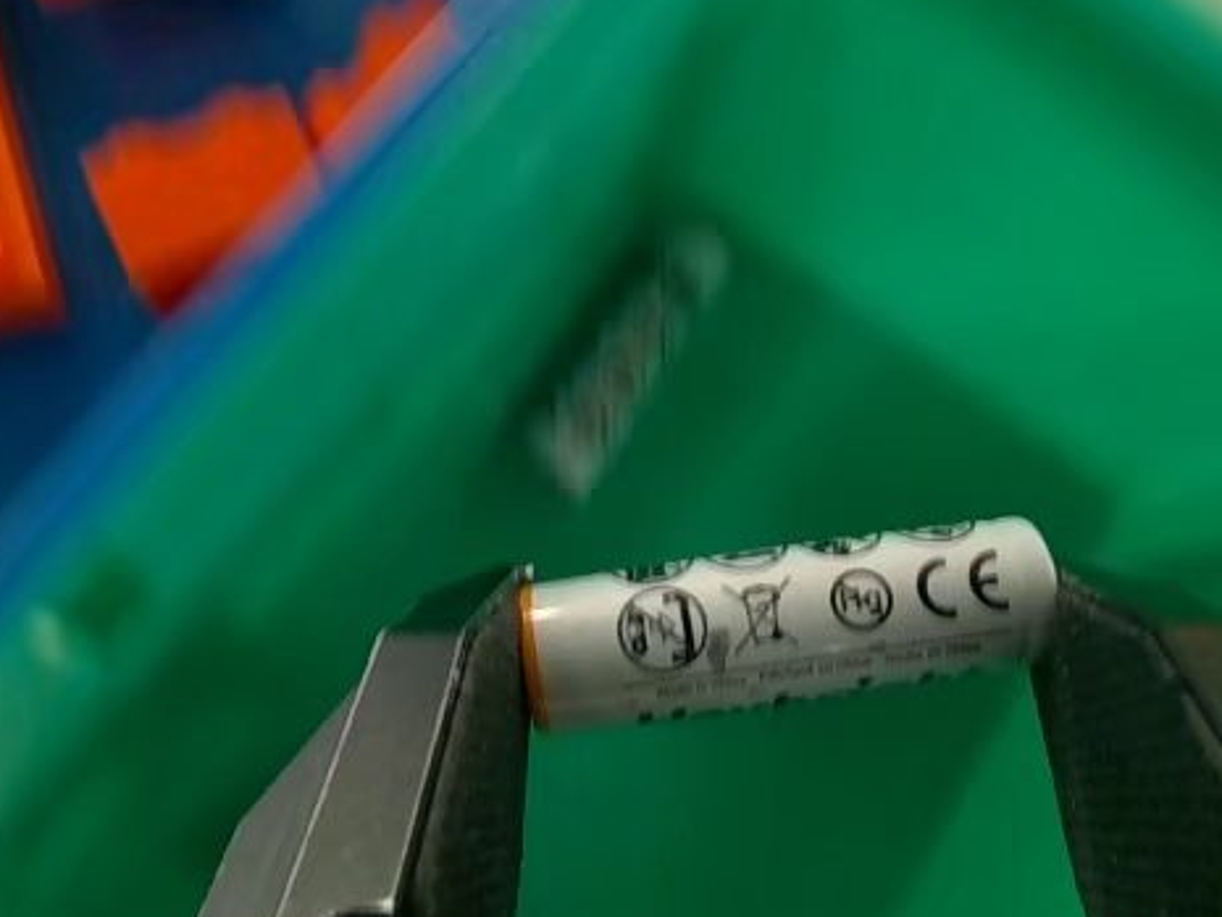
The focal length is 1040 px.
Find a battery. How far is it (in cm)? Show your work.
Location: (852, 610)
Edges: (523, 660), (1054, 587)
Span in the image = sqrt((1054 - 523)^2 + (660 - 587)^2) = 536 px
Physical span: about 4.8 cm
Distance = focal length * physical span / span in the image = 1040 * 4.8 / 536 = 9.3 cm
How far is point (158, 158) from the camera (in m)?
0.16
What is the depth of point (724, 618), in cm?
9.1
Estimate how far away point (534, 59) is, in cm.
10.7
